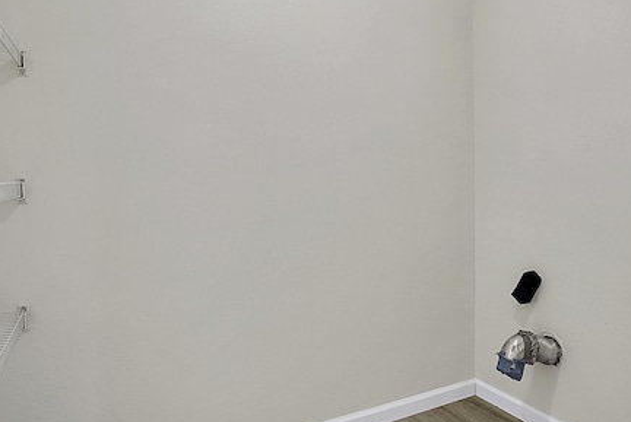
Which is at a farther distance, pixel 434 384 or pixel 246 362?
pixel 434 384

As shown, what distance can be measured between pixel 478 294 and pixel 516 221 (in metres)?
0.45

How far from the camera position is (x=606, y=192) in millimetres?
1763

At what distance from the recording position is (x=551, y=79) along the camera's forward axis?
1946 mm

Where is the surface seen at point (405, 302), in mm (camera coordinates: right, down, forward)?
(410, 413, 2282)

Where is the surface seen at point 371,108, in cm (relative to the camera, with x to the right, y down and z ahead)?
(25, -44, 215)

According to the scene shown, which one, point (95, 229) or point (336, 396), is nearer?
point (95, 229)

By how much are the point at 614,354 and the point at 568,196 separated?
60 centimetres

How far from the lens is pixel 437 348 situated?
2.37m

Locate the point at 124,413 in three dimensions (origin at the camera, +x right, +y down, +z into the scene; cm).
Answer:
(-63, 68, 183)

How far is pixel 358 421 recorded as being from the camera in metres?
2.21

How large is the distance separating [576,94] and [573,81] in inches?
2.1

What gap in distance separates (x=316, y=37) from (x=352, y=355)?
134 centimetres

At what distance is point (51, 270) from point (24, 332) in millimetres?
197

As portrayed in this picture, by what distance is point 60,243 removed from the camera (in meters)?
1.73

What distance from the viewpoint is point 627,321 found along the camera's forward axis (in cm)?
172

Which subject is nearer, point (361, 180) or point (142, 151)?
point (142, 151)

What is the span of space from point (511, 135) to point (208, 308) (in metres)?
1.46

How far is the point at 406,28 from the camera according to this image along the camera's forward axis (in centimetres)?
219

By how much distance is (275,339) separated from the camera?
2033mm

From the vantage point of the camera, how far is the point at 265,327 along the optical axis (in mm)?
2013
